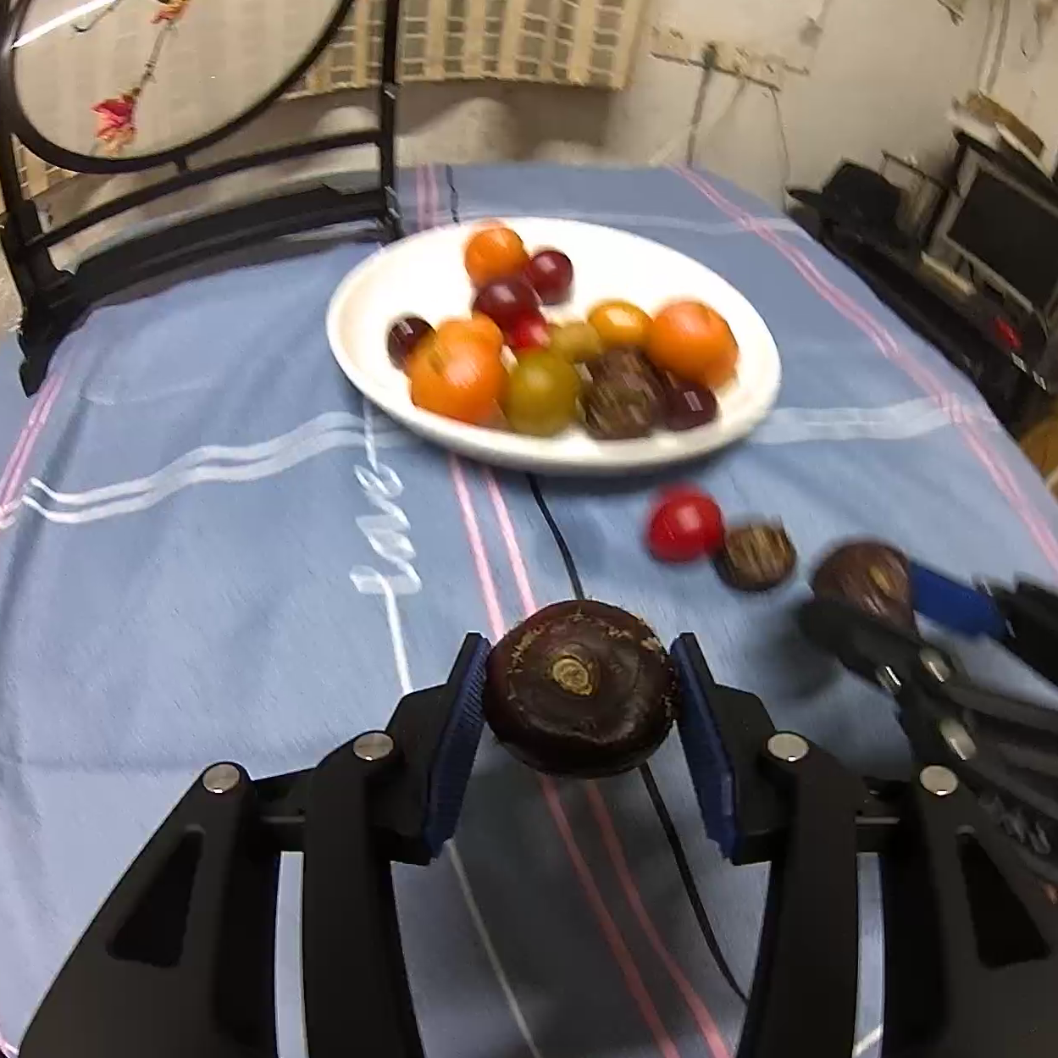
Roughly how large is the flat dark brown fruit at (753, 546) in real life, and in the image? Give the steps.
True size ≈ 2.9 cm
Endpoints: (751, 522), (758, 591)
Size in pixels = √((758 − 751)² + (591 − 522)²) = 69 px
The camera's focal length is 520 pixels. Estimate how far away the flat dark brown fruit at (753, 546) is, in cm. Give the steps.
Depth = focal length × true size / size in pixels = 520 × 2.9 / 69 = 21.9 cm
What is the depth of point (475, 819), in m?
0.14
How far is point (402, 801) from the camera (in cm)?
6.7
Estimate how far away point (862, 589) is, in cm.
13.8
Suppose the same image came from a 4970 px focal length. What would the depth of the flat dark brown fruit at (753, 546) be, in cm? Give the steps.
Depth = focal length × true size / size in pixels = 4970 × 2.9 / 69 = 208.9 cm
